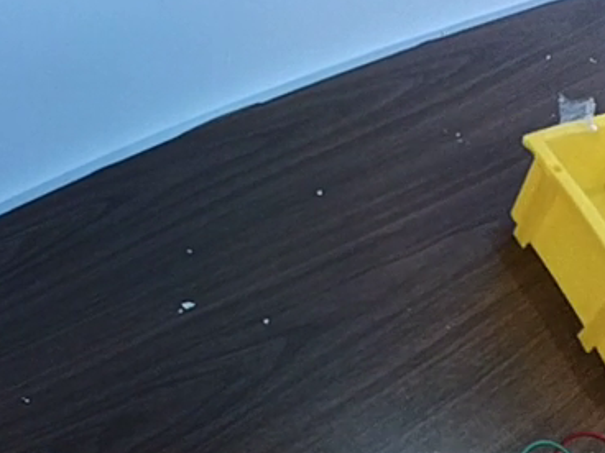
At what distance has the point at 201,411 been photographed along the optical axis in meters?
0.32

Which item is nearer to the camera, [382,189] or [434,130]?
[382,189]

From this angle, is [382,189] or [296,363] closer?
[296,363]

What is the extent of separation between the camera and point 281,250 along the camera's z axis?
39.6 cm

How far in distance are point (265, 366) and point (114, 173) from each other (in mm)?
232

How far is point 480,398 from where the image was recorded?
1.025ft

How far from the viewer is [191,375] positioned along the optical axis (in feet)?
1.09

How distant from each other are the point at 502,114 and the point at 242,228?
272 mm

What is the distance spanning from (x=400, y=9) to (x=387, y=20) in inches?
0.83

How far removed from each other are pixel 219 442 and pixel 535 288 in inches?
9.22

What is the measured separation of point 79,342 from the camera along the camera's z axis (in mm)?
348

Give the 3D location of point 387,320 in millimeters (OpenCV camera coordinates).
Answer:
(55, 61, 353)

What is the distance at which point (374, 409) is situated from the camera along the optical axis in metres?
0.31

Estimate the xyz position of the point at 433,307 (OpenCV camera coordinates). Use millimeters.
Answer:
(87, 54, 358)

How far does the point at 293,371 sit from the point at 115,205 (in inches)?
8.15

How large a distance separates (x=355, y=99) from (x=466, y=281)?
0.22m

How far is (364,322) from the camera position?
354mm

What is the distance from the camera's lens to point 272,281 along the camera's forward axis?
0.38 m

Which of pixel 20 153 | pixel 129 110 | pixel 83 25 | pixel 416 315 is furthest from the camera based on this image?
pixel 129 110

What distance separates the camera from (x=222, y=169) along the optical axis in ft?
1.50

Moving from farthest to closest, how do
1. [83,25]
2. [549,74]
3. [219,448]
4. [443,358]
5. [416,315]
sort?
[549,74] → [83,25] → [416,315] → [443,358] → [219,448]

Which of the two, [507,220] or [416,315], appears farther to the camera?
[507,220]

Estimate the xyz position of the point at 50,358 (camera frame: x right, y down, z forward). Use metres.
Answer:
(-0.168, 0.090, 0.338)
